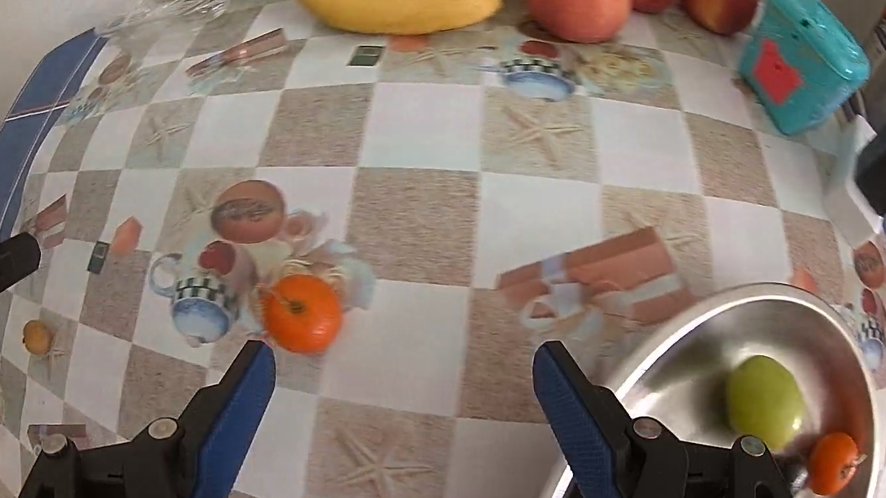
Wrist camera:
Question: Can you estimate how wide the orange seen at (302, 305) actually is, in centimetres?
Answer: 3.6 cm

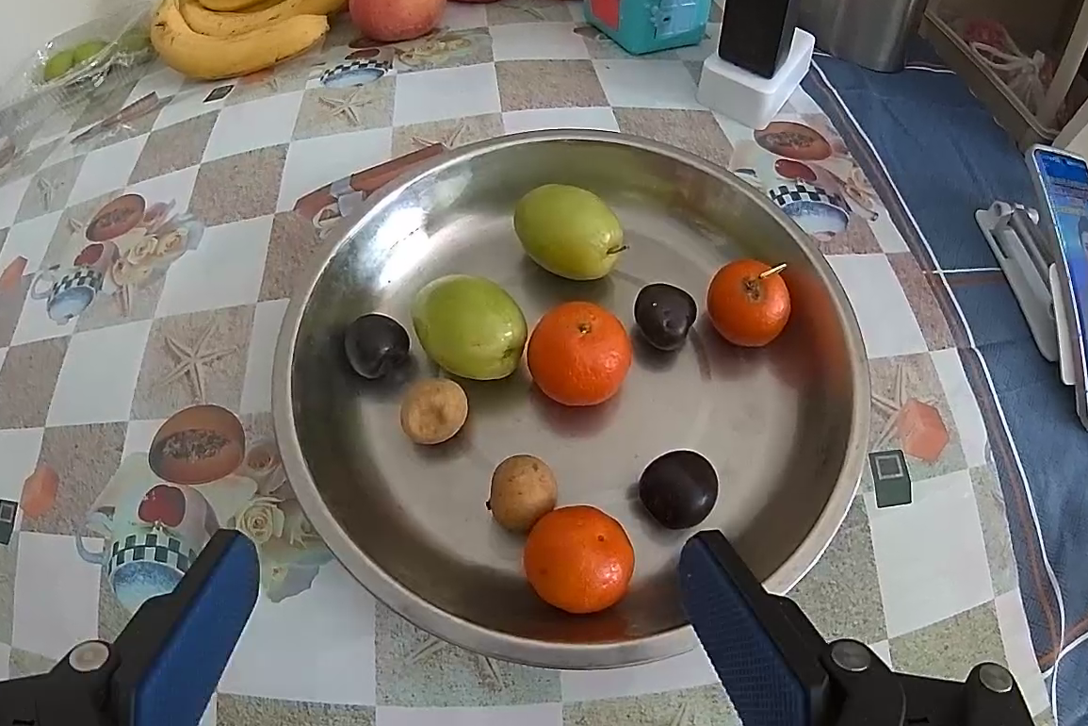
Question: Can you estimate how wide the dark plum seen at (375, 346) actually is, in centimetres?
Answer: 2.7 cm

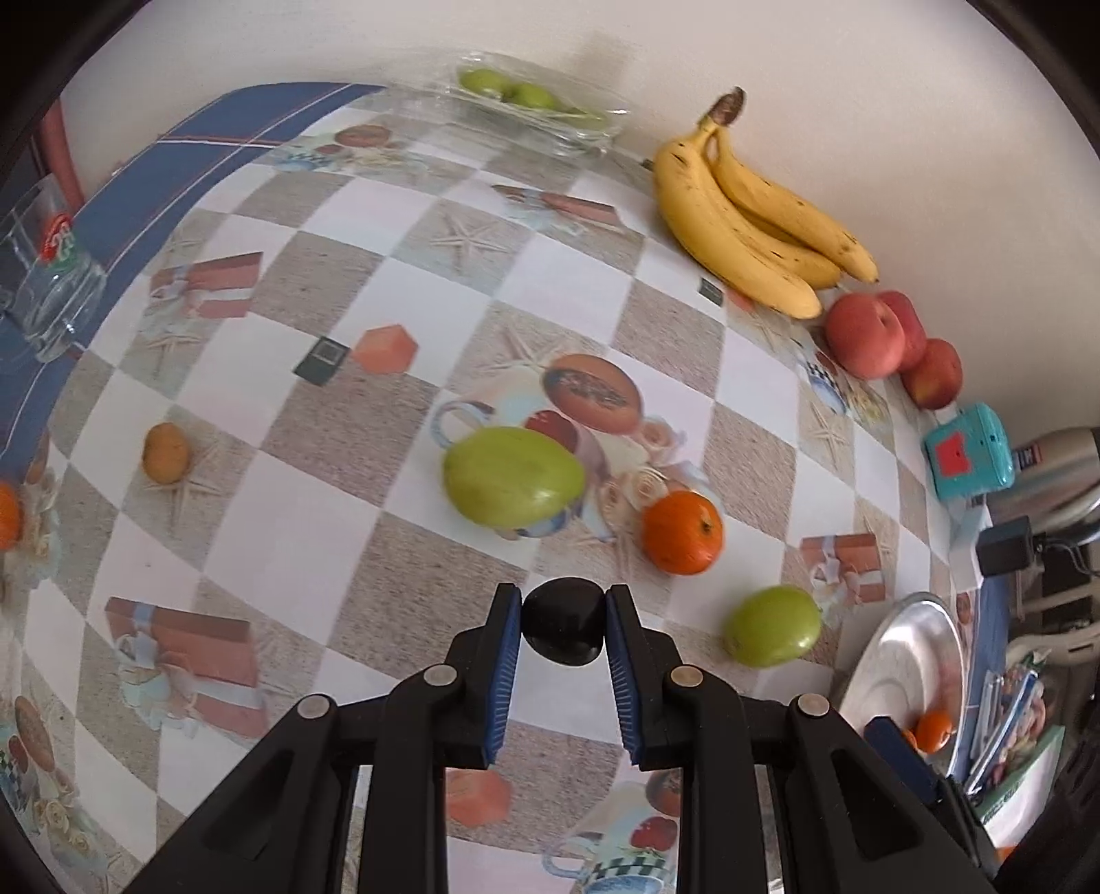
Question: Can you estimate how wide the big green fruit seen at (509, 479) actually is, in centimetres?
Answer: 3.7 cm

